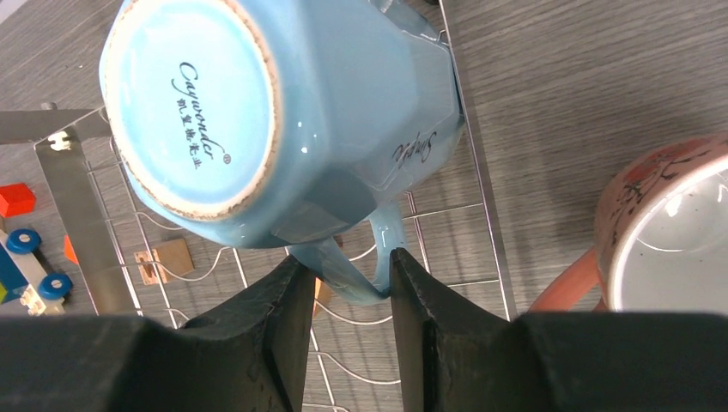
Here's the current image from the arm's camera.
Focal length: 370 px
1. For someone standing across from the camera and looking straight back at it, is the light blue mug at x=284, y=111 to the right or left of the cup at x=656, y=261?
right
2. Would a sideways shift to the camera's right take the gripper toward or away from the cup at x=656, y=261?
toward
